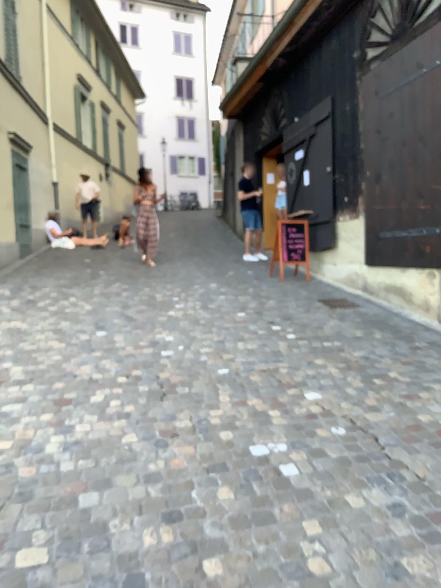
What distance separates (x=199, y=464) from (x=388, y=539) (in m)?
0.91

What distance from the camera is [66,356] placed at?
4.00 m

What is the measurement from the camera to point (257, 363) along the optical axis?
153 inches

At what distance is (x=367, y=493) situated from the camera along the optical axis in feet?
7.21

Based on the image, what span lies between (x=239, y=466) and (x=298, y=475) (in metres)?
0.29

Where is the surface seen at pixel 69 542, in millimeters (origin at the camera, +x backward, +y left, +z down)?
(-1882, 570, 963)

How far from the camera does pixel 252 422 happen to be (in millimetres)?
2877

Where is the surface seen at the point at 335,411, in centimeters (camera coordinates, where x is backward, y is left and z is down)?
(-303, -70, 75)

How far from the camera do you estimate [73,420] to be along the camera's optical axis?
113 inches

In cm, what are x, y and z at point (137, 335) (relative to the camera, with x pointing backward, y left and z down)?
(-458, 75, 44)

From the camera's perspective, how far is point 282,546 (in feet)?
6.16

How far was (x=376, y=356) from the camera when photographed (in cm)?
403

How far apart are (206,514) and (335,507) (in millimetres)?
545

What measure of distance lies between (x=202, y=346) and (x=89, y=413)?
57.9 inches

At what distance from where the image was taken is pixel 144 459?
2.46 meters

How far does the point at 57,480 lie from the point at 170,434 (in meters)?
0.65

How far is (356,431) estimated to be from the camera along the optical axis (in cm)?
275

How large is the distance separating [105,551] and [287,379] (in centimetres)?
196
